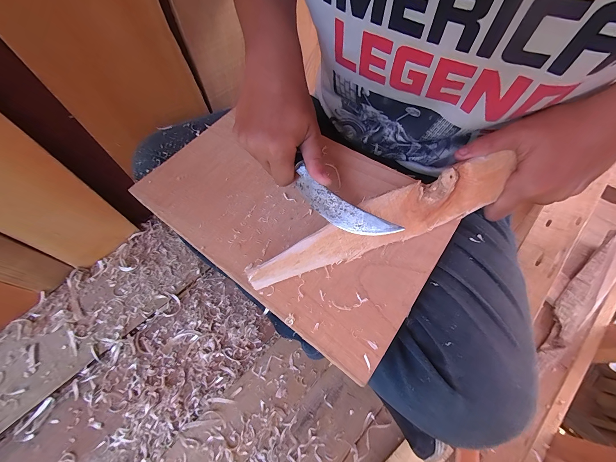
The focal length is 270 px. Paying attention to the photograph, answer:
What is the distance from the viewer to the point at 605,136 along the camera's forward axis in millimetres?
221

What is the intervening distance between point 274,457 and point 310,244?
0.330 meters

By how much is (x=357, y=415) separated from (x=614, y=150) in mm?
420

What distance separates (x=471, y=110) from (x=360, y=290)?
200 mm

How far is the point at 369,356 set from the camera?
216mm

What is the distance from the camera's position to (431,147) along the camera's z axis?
0.326 metres

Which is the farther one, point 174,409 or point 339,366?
point 174,409

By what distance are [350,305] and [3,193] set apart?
0.461m

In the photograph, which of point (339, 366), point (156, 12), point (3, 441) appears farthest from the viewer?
point (3, 441)

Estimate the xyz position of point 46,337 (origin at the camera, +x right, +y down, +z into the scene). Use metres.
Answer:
(-0.430, 0.174, 0.439)

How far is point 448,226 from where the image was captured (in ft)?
0.880

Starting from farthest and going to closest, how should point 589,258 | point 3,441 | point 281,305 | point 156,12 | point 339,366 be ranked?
point 589,258 → point 3,441 → point 156,12 → point 281,305 → point 339,366

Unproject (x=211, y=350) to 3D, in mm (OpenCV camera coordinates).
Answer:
(-155, 192, 430)

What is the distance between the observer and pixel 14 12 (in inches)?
10.61

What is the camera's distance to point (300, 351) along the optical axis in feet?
1.406

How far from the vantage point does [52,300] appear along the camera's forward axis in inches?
18.33

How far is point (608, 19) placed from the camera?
163mm

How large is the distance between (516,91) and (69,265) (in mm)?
665

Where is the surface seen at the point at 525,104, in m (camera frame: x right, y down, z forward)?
(0.184, -0.107, 0.226)

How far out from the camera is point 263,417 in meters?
0.389

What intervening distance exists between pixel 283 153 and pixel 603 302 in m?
0.593

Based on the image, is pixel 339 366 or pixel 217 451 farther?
pixel 217 451

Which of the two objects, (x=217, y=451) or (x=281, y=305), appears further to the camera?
(x=217, y=451)
